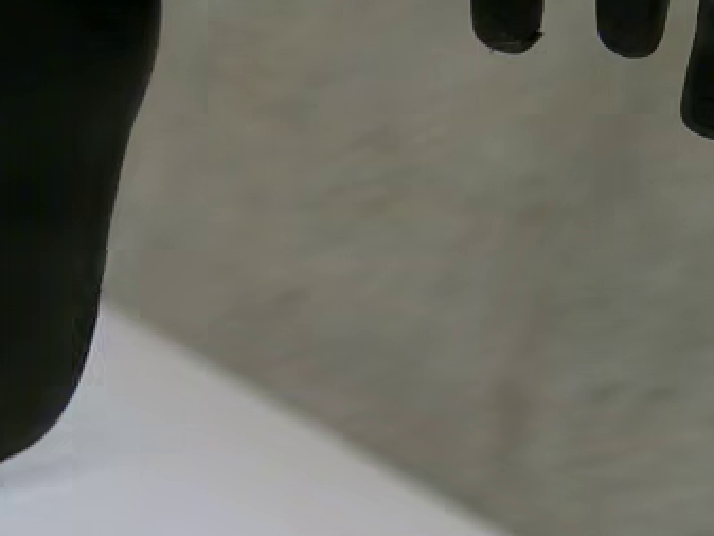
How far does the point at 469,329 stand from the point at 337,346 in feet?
0.468

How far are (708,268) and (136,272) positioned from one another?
524 millimetres

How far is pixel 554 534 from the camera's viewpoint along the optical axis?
661 mm

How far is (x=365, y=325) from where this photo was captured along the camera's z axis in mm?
797

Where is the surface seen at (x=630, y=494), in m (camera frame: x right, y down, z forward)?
(0.223, 0.185, 0.650)

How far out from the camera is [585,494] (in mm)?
659

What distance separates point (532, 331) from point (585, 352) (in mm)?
51

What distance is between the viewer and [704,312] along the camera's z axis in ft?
2.032

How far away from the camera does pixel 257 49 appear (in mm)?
866

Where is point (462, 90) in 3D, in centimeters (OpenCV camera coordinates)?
(9.4, -15.4, 73.8)

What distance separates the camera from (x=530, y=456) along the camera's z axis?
695 millimetres

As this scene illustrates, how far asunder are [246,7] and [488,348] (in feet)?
1.384

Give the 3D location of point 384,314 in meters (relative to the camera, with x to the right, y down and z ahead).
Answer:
(0.027, 0.044, 0.786)

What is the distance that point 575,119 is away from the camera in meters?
0.679

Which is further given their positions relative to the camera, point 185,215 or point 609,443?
point 185,215

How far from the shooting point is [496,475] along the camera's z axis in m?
0.711

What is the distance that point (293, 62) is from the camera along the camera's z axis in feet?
2.764

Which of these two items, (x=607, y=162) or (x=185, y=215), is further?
(x=185, y=215)

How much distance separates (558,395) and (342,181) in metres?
0.290

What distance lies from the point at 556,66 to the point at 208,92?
0.380 m
